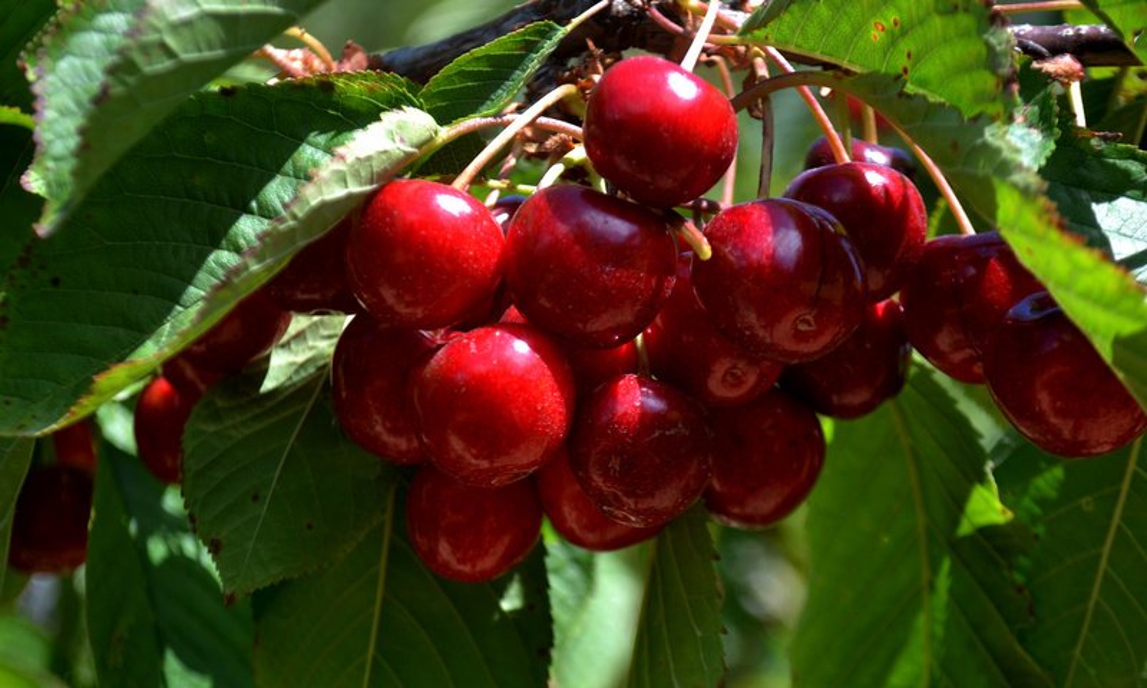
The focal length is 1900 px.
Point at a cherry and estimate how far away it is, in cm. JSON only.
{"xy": [780, 280], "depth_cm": 26.7}
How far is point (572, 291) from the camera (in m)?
0.264
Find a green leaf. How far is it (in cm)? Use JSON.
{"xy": [278, 466], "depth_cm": 30.7}
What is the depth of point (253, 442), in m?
0.308
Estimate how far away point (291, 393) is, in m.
0.318
